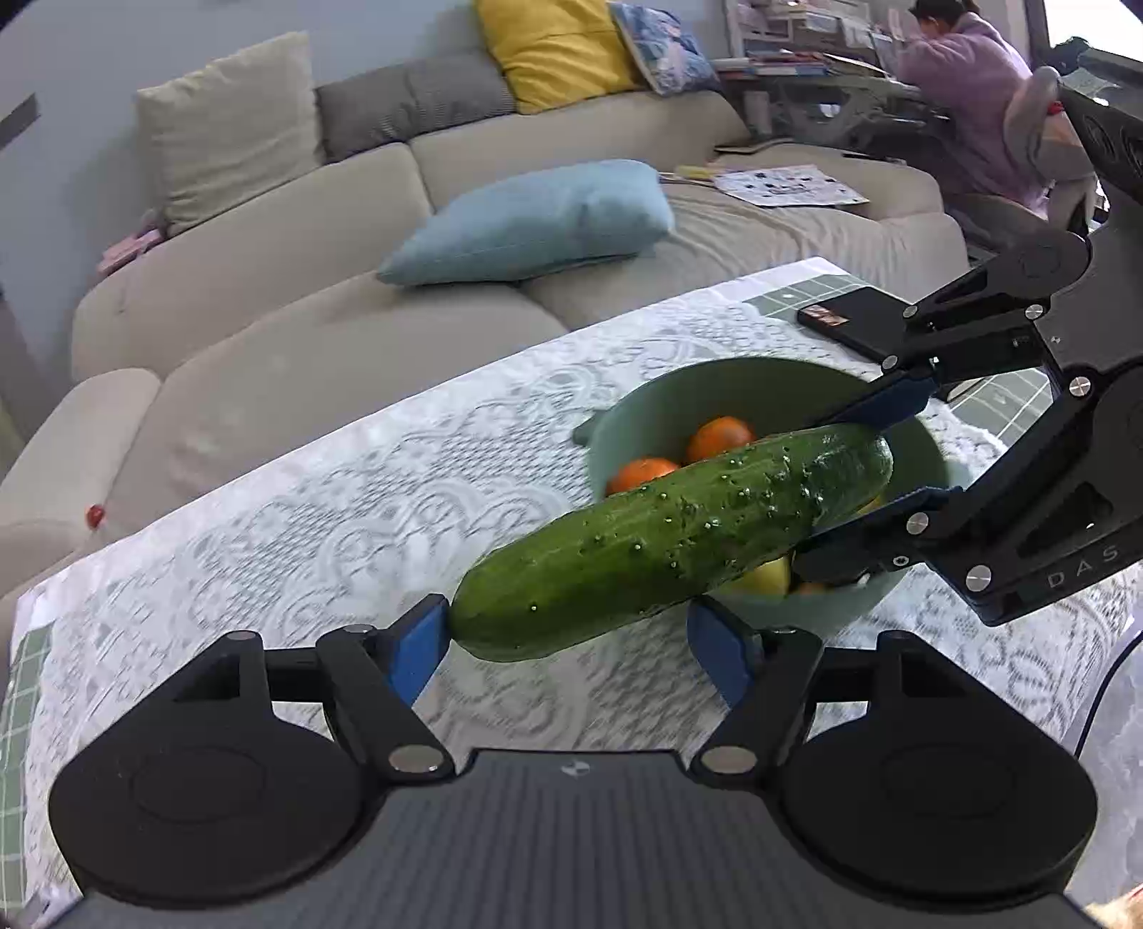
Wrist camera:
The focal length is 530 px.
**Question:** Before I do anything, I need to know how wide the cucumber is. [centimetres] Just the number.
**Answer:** 3.4

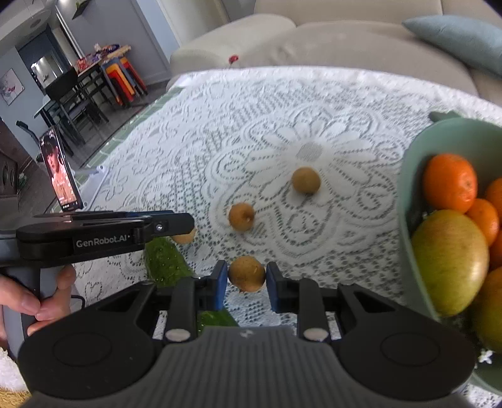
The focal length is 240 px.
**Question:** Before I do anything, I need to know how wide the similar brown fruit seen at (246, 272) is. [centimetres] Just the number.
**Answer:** 2.2

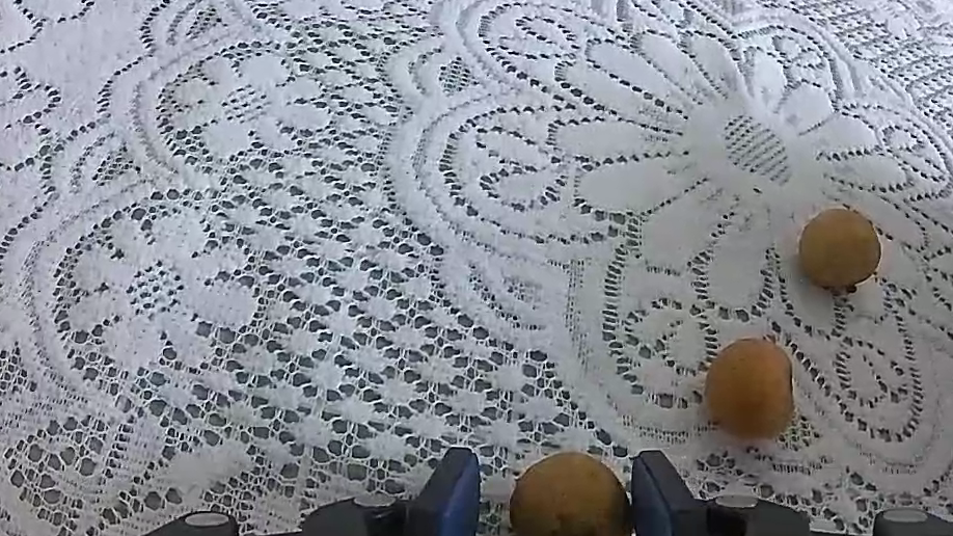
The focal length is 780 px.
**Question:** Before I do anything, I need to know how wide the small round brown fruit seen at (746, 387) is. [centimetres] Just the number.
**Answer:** 2.2

